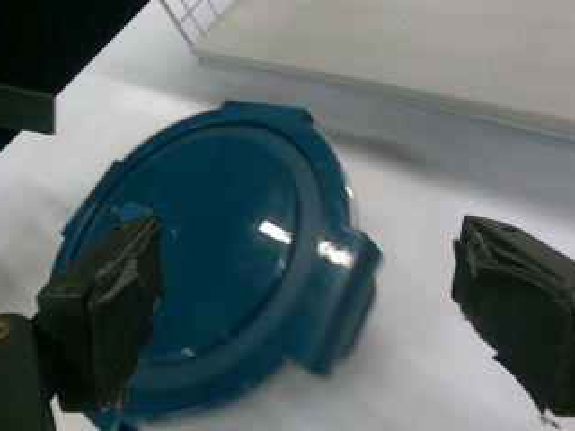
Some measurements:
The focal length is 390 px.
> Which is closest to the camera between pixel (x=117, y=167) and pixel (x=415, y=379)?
Pixel (x=415, y=379)
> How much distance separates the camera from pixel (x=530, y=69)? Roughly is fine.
9 inches
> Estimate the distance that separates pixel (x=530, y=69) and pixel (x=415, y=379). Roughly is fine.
7 inches
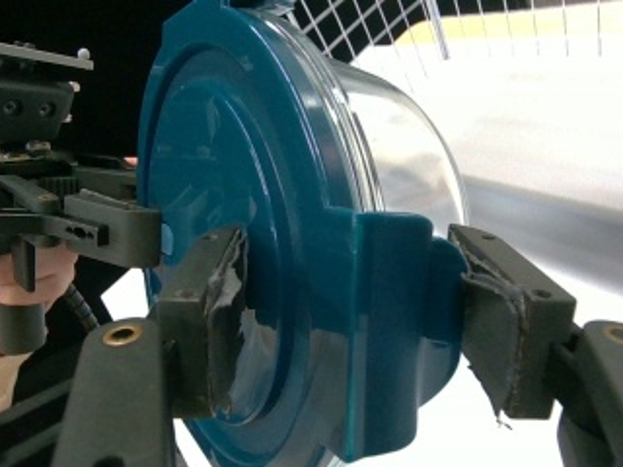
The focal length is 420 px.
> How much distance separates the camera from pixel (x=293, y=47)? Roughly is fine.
4 inches
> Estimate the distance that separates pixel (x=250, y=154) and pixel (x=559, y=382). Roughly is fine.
3 inches
